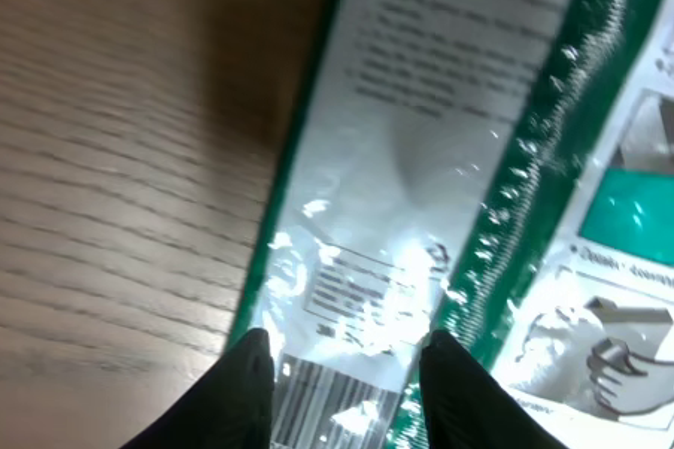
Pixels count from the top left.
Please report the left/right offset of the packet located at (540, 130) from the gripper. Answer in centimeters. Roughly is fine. 5 centimeters to the right
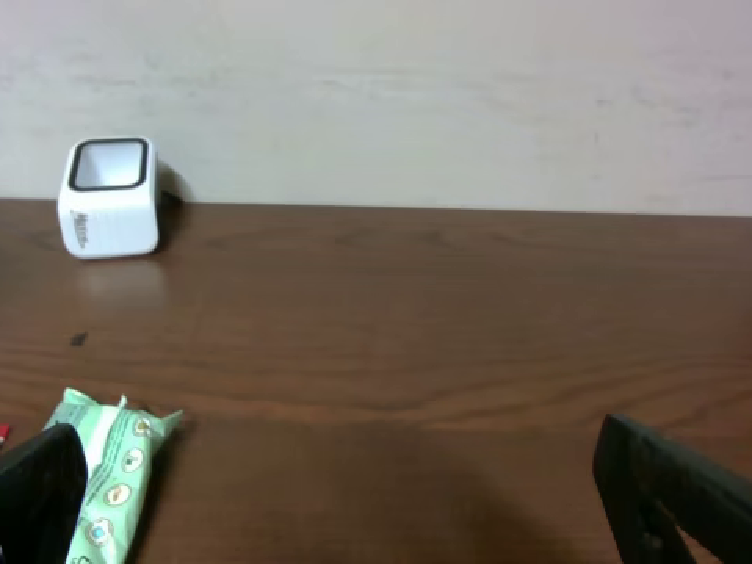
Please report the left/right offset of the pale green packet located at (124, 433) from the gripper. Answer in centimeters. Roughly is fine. 11 centimeters to the left
